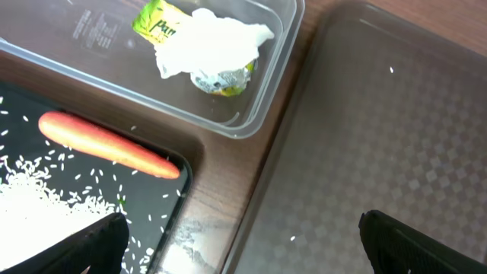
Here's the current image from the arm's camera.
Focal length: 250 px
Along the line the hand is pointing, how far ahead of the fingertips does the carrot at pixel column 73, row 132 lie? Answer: about 5.4 inches
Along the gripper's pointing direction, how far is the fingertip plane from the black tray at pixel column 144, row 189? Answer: about 5.3 inches
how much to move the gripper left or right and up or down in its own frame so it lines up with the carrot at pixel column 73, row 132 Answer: left: 6.3 inches; down: 1.0 inches
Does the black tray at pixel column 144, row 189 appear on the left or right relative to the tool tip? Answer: left
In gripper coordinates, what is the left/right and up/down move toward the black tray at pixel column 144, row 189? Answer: left: 4.1 inches; down: 3.5 inches
